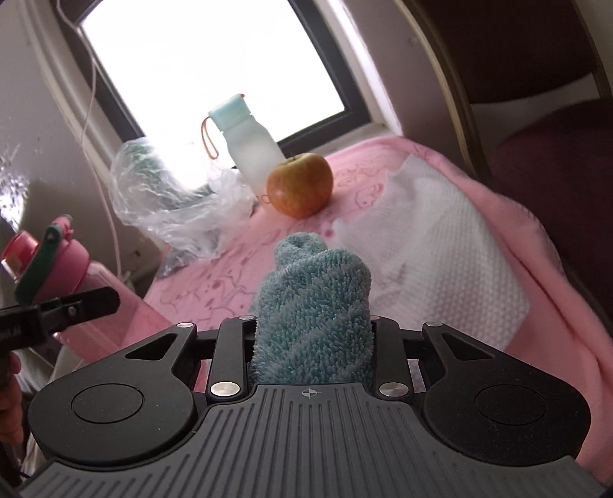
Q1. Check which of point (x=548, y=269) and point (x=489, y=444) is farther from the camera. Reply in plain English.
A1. Point (x=548, y=269) is further away.

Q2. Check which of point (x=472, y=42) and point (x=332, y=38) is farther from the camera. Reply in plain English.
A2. Point (x=332, y=38) is further away.

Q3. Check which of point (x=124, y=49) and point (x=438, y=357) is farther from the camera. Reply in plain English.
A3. Point (x=124, y=49) is further away.

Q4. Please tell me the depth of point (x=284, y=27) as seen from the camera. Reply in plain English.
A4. 0.434 m.

